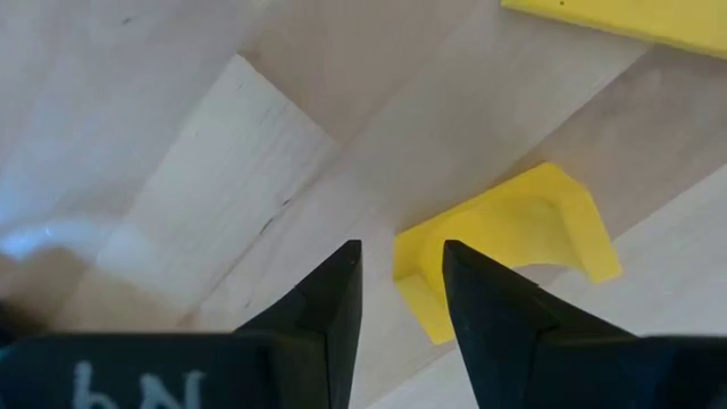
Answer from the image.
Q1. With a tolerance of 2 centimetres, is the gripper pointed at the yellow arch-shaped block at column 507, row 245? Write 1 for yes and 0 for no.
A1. 0

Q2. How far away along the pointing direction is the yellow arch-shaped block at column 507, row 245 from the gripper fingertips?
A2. 0.025 metres

